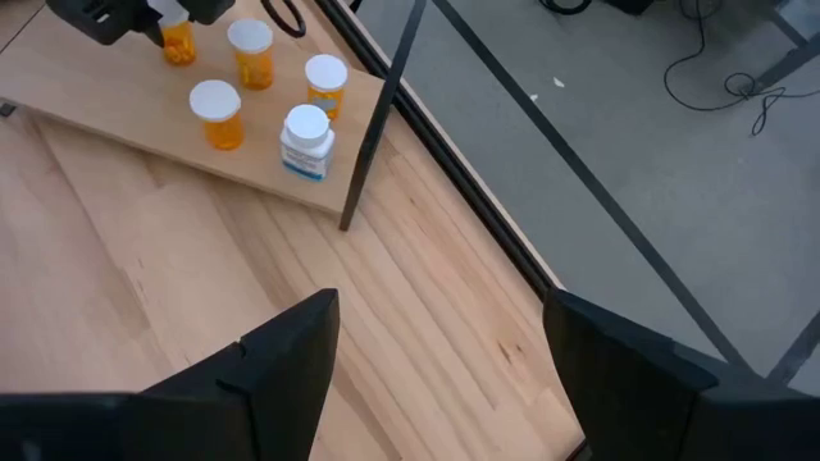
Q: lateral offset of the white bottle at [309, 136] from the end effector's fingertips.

4.0 in left

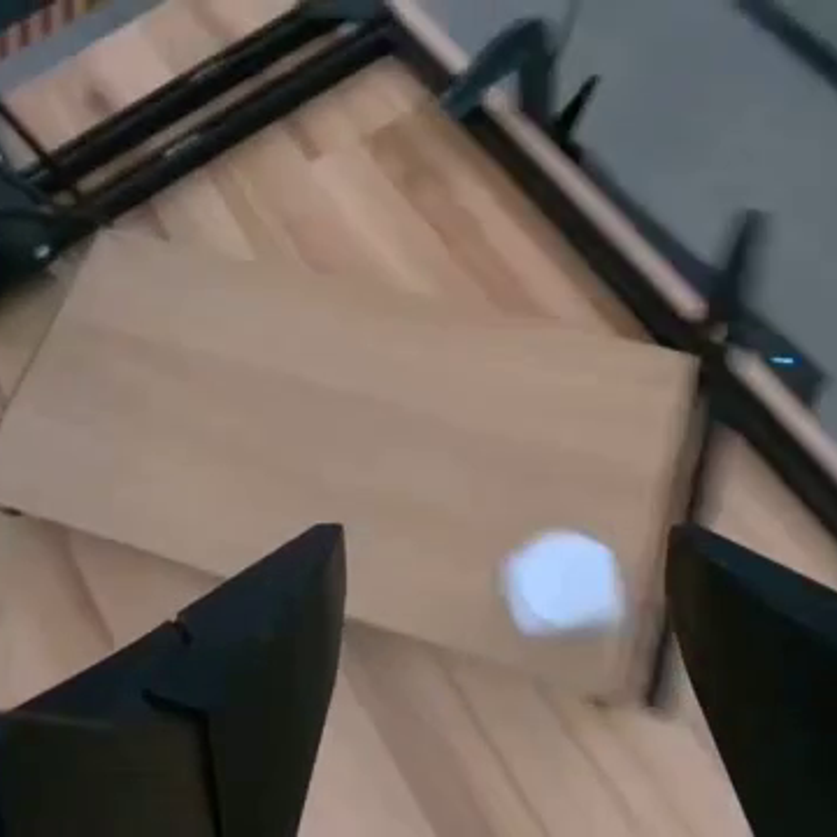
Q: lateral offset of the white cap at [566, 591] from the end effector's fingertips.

1.7 in right

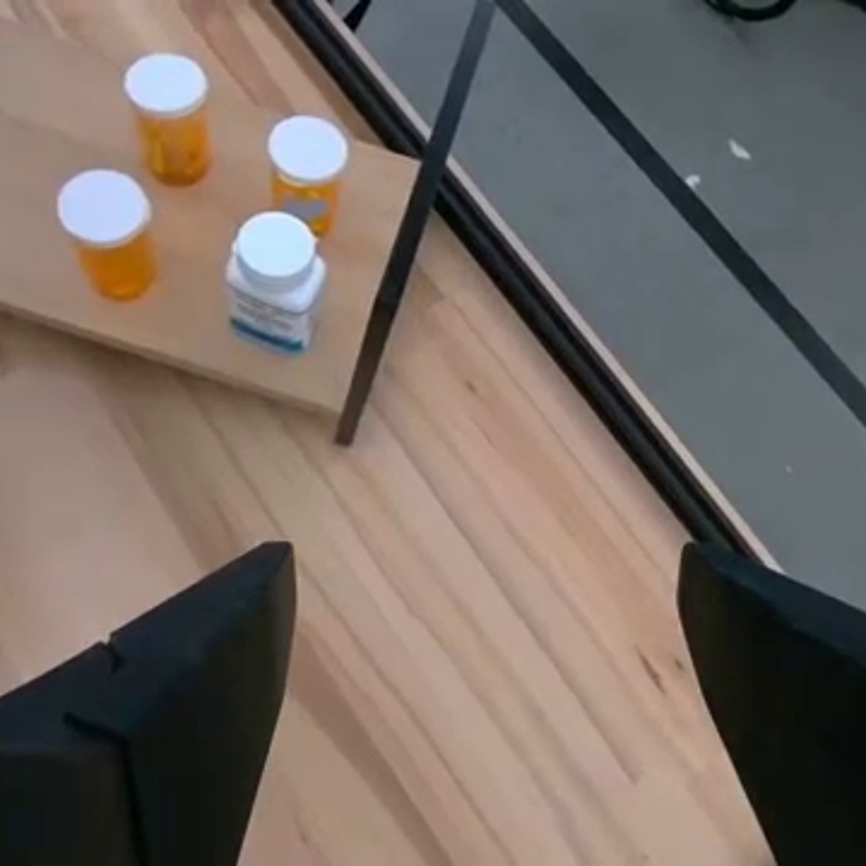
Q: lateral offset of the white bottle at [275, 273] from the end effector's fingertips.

3.3 in left

